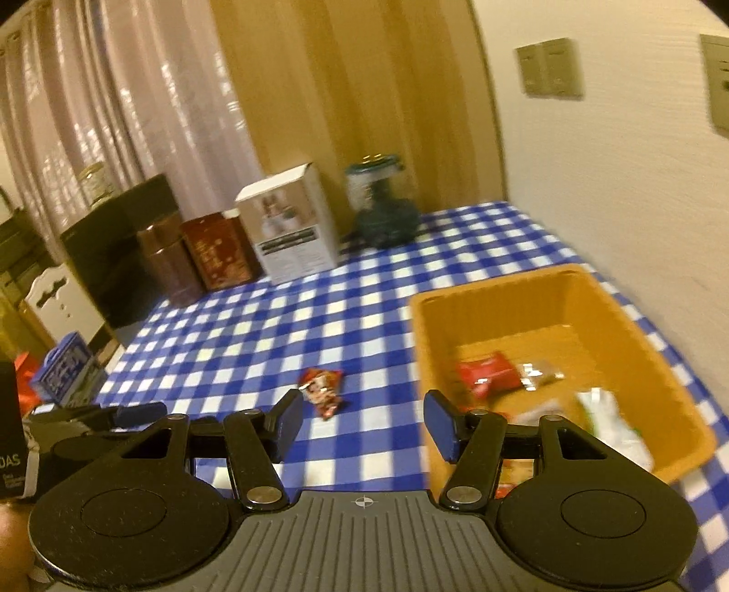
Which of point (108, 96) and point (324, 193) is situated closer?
point (324, 193)

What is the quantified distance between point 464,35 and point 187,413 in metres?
0.82

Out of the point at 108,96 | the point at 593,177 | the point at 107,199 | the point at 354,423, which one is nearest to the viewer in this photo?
the point at 354,423

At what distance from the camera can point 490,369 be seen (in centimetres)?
30.1

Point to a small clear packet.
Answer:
(539, 371)

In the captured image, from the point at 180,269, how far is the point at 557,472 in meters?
0.72

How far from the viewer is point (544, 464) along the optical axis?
0.06m

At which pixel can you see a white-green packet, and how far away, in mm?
[610,422], 212 mm

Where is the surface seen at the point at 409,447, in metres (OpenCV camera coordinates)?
(0.043, 0.121, 0.293)

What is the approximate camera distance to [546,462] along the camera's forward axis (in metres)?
0.06

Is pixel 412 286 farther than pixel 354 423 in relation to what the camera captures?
Yes

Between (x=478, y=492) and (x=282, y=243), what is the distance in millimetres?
582

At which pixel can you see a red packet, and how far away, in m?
(490, 371), 0.299 m

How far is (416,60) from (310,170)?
1.026 feet

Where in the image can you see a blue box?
(65, 369)

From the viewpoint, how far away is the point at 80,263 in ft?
2.58

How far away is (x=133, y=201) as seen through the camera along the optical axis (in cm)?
75.9

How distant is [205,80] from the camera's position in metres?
1.15

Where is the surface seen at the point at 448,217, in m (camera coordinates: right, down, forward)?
(0.180, -0.201, 0.678)

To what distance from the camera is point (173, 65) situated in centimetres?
106.5

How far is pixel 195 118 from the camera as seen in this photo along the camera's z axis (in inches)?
48.82
